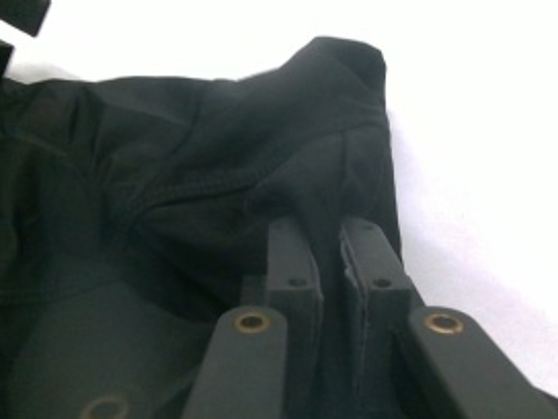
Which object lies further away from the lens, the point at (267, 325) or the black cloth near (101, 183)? The black cloth near (101, 183) is further away.
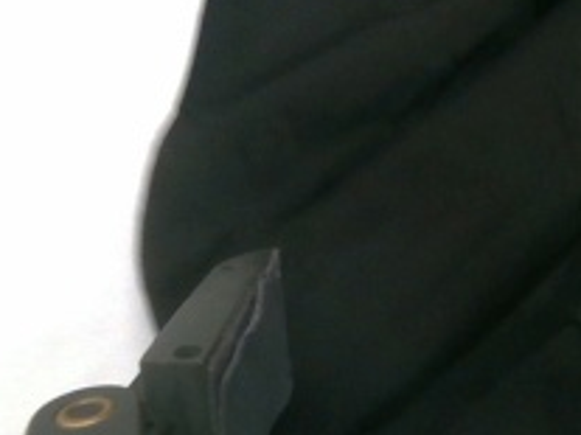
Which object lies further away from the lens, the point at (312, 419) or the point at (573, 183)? The point at (573, 183) is further away.
